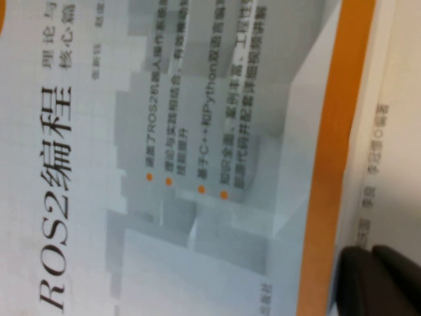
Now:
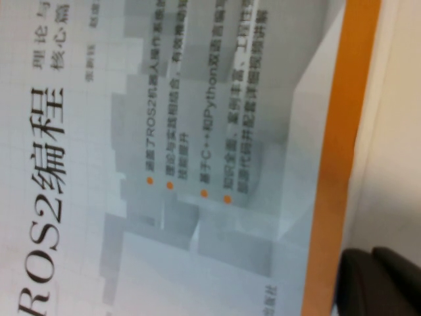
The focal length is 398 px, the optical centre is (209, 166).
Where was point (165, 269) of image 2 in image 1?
[172, 263]
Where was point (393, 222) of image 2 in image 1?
[396, 215]
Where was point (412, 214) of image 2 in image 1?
[414, 206]
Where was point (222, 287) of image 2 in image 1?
[228, 279]
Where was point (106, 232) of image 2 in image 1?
[115, 227]
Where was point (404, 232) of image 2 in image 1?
[407, 224]
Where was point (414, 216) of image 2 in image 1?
[417, 208]
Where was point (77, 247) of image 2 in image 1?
[86, 242]
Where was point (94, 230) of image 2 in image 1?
[102, 225]
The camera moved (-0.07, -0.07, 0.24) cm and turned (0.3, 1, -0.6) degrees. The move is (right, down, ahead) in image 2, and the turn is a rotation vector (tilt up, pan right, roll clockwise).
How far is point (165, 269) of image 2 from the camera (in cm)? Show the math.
Match in image 1: (172, 263)
Lens distortion: small
Corrected for the turn = (172, 263) rotated by (-0.3, -1, 0.6) degrees = (164, 265)
Parallax in y = 265 - 269 = -4 px, too small to triangulate
Estimated depth ~ 12.7 cm
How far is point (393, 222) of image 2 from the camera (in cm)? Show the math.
Match in image 1: (396, 215)
Lens distortion: small
Corrected for the turn = (396, 215) rotated by (-0.3, -1, 0.6) degrees = (387, 219)
Parallax in x = 387 - 393 = -6 px, too small to triangulate
Estimated depth ~ 12.1 cm
